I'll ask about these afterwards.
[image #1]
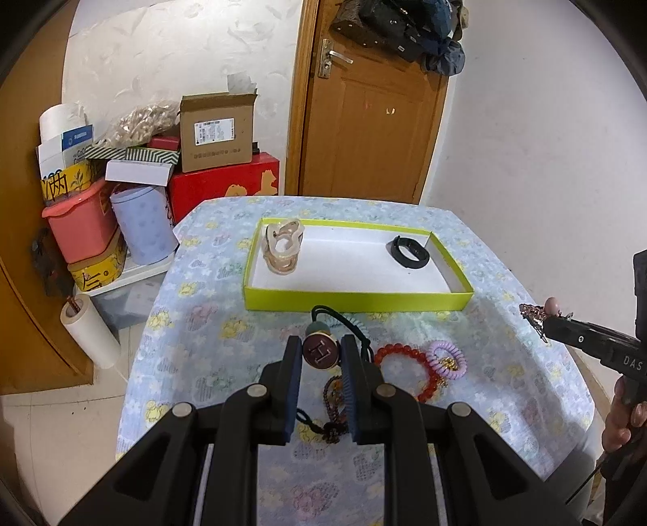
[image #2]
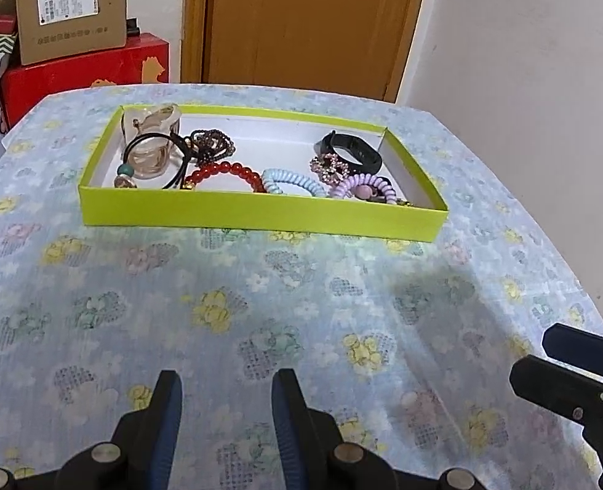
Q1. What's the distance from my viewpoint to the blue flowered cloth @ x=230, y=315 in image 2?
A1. About 8.3 in.

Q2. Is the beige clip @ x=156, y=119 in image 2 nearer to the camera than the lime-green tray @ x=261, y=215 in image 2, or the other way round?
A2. It's the lime-green tray.

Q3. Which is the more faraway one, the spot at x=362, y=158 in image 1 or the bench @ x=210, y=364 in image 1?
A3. The spot at x=362, y=158 in image 1, it's more distant.

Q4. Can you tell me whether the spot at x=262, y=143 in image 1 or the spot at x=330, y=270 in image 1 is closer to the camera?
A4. The spot at x=330, y=270 in image 1 is nearer.

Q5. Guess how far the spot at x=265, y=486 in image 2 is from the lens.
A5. The camera is 5.6 in from the spot at x=265, y=486 in image 2.

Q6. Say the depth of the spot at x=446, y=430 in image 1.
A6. Around 2.4 in.

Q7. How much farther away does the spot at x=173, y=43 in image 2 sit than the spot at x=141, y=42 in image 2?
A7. About 5.9 in further away.

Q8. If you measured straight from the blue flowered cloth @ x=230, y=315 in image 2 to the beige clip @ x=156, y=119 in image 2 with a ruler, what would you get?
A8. It comes to 7.9 in.

